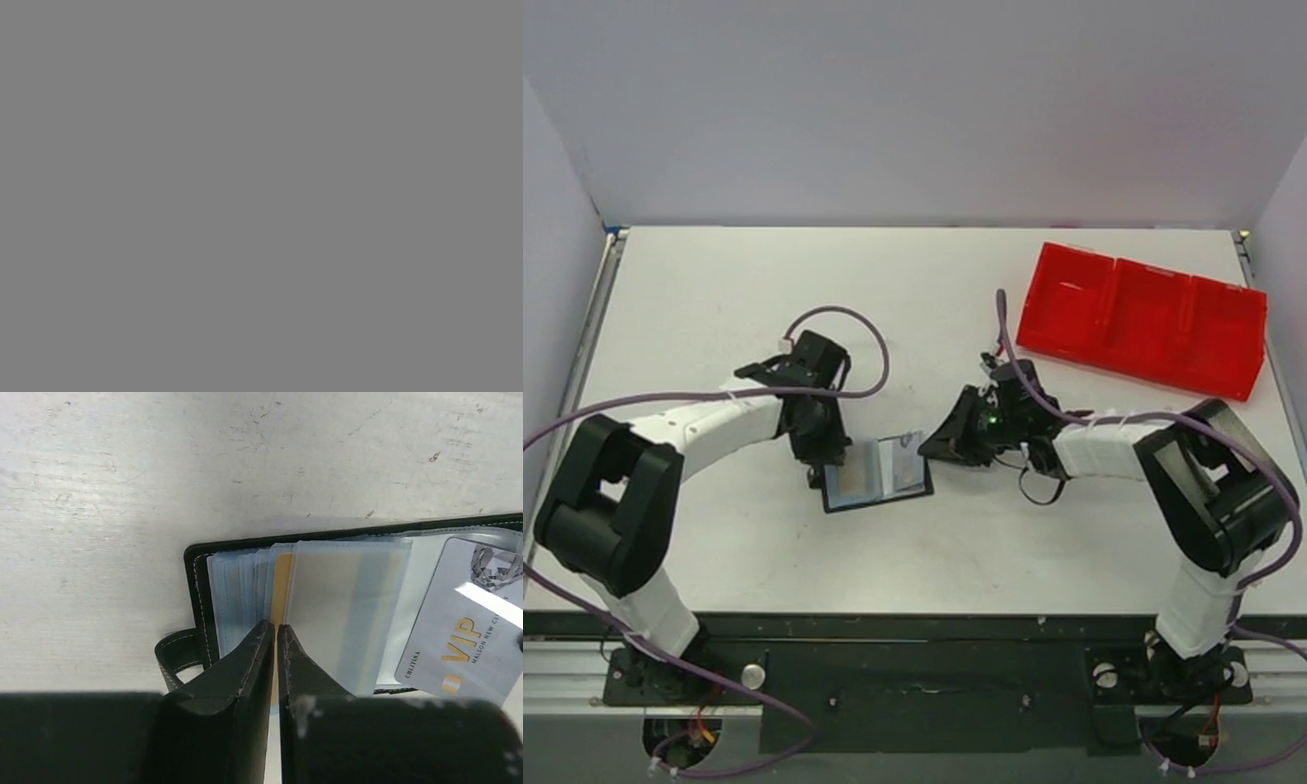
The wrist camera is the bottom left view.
Operator: Which way is the silver vip card at x=469, y=630 from the fingertips, left or right, and how far?
(1) 94 mm left (2) 94 mm right
Robot: (2) 94 mm right
Operator: From the camera, how far is the silver vip card at x=469, y=630?
(1) 110 mm (2) 175 mm
Robot: (2) 175 mm
